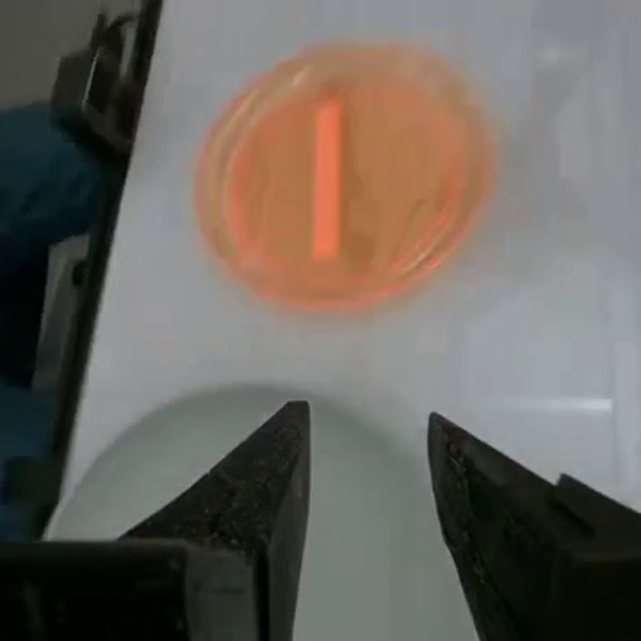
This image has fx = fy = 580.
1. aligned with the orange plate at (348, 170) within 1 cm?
no
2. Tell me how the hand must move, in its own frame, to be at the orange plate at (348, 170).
1.1 cm right, 2.5 cm up and 22.4 cm forward
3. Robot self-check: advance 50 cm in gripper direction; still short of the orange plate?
no
